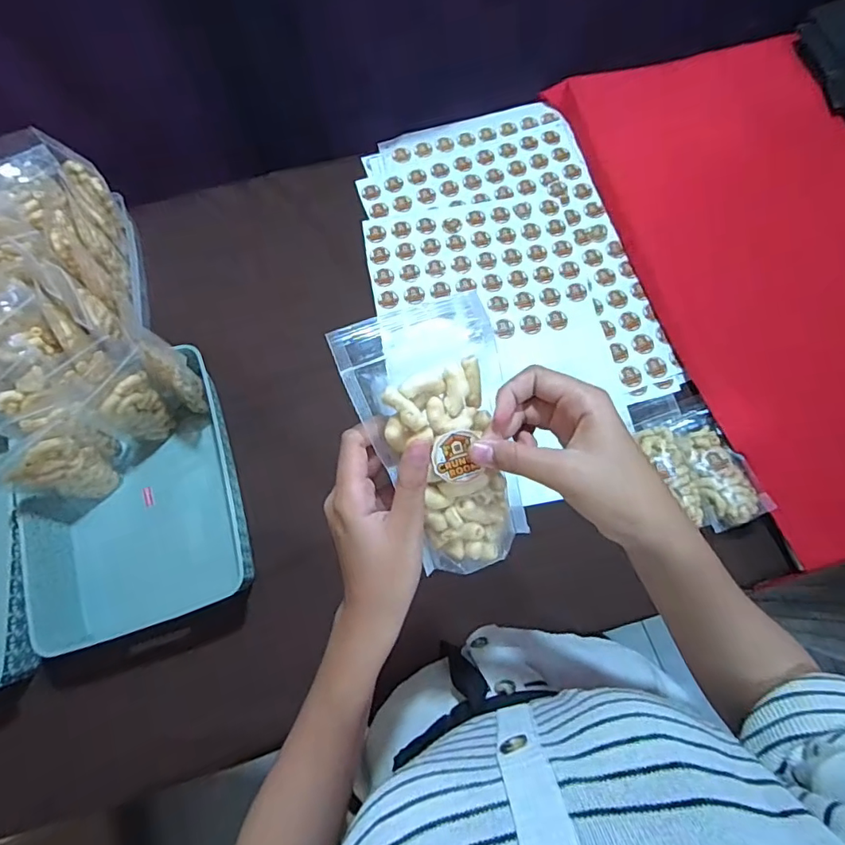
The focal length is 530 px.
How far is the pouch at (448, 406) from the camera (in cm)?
32.6
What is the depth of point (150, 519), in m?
0.604
